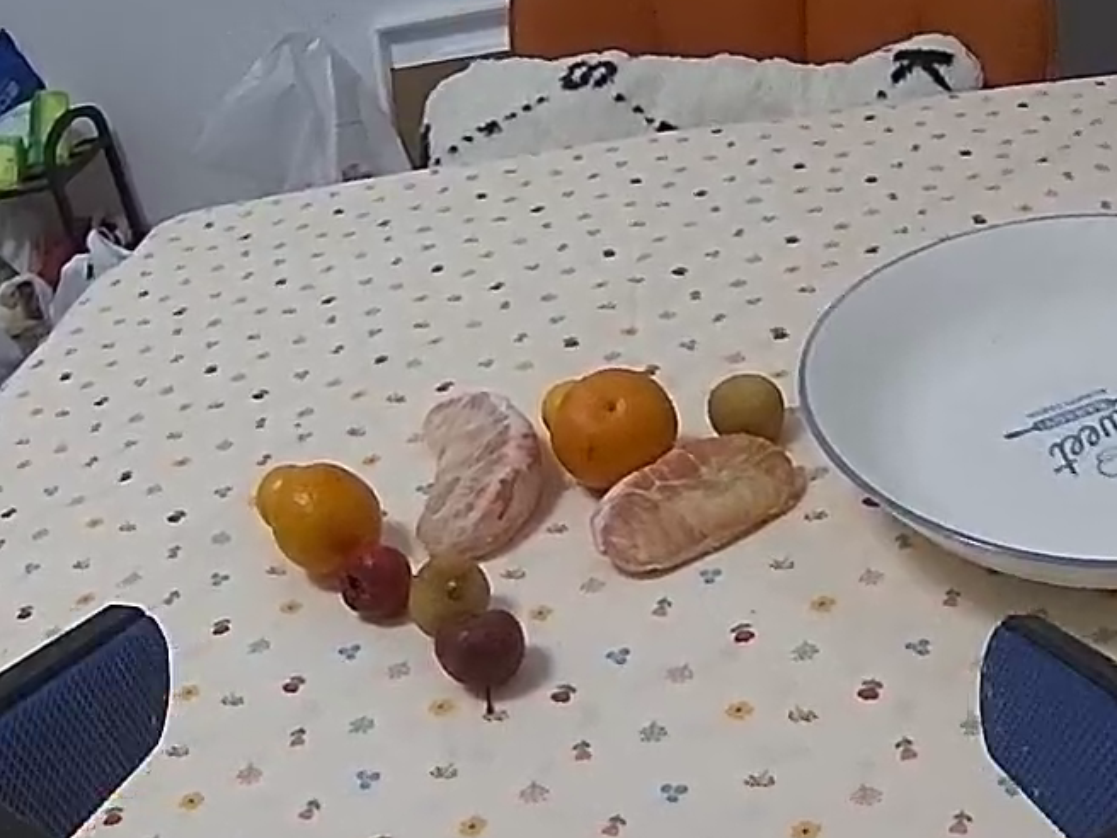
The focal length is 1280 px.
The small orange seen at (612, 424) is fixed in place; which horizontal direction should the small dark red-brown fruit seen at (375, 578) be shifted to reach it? right
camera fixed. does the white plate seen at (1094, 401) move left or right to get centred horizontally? left
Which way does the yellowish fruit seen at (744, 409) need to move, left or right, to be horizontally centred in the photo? left
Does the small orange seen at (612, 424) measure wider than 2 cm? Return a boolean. true
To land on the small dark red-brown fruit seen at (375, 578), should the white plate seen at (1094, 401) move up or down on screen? down
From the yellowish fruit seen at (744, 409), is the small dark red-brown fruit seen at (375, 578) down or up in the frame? down
